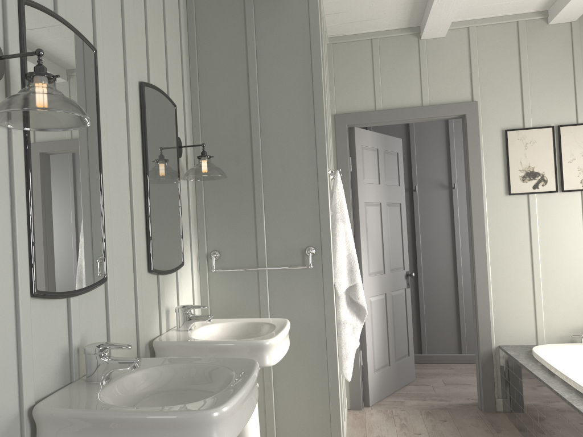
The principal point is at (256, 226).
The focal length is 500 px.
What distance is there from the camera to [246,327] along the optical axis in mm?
2515

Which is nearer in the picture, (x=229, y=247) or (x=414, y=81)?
(x=229, y=247)

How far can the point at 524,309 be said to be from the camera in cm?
351

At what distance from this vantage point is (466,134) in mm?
3592

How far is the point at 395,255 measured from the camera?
13.7ft

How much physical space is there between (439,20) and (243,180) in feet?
5.80

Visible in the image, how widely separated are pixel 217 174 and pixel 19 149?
4.14 ft

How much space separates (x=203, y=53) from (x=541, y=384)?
2637mm

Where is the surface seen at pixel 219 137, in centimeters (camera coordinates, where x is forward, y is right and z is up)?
(289, -21, 51)

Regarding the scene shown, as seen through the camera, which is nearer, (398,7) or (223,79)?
(223,79)

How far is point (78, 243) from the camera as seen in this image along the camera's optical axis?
1611 millimetres

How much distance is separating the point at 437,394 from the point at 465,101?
225 centimetres

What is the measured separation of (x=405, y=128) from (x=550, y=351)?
8.25ft

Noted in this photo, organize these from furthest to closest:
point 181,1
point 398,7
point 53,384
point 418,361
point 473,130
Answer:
point 418,361
point 473,130
point 398,7
point 181,1
point 53,384

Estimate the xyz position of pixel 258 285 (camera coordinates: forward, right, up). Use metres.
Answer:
(2.84, 0.01, -0.33)

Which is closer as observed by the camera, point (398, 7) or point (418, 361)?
point (398, 7)

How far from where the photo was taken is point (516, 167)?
352 cm

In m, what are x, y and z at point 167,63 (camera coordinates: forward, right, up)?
(2.53, -0.44, 0.82)

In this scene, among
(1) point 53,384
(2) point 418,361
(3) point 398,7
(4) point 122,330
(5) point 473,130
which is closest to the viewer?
(1) point 53,384

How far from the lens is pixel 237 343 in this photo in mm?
2034

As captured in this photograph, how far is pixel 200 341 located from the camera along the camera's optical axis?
2069mm

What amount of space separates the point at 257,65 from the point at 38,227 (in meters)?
1.81

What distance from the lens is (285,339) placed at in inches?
88.4
